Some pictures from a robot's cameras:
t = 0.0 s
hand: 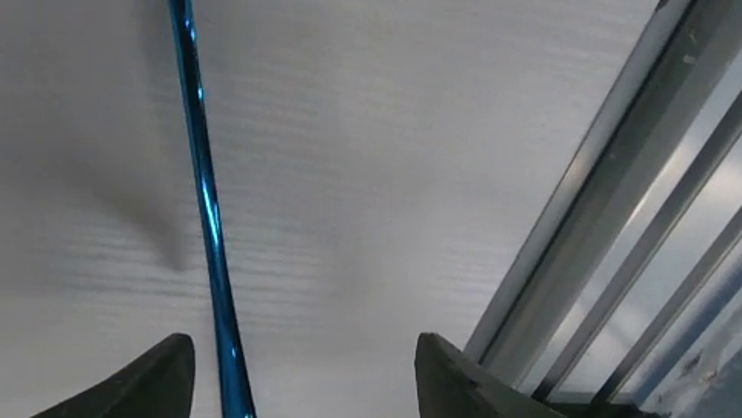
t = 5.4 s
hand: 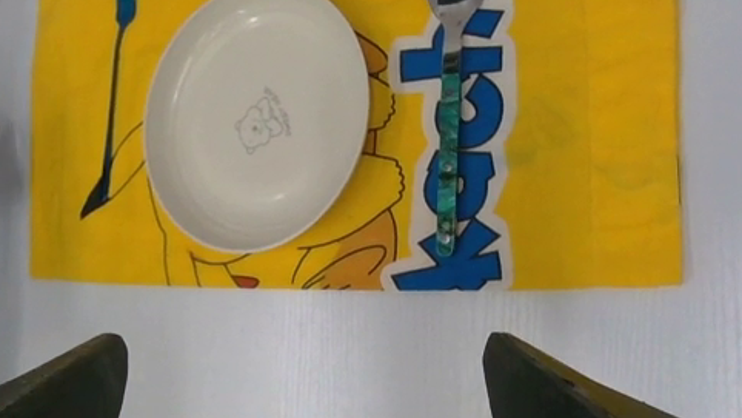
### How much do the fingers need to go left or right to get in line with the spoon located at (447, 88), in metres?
0.087 m right

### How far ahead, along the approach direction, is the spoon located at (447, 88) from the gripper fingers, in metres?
0.253 m

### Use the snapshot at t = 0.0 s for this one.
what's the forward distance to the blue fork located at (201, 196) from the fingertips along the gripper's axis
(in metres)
0.025 m

